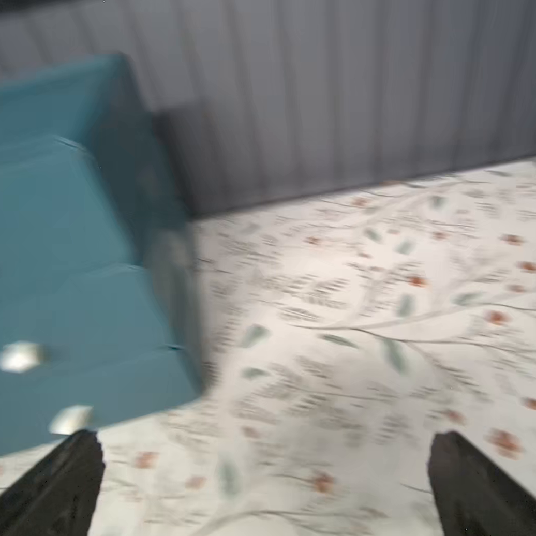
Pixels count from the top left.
lateral move to align with the bottom drawer seen at (154, 382) ... 9.4 cm left
the bottom drawer seen at (154, 382) along-axis distance ahead of gripper ... 14.0 cm
